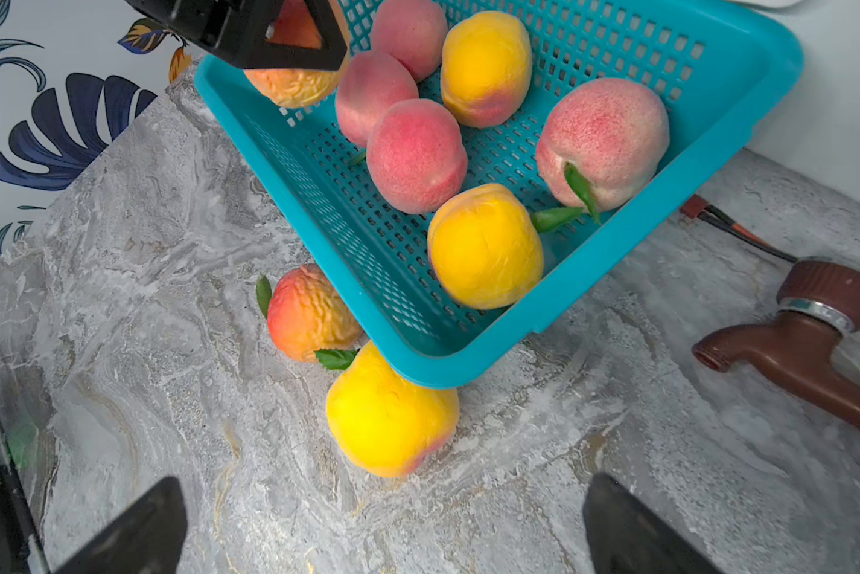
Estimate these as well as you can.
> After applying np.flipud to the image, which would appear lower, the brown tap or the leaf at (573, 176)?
The leaf.
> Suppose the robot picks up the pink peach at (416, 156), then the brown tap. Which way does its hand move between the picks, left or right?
Right.
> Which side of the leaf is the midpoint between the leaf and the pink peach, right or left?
Left.
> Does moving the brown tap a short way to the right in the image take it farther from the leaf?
Yes.
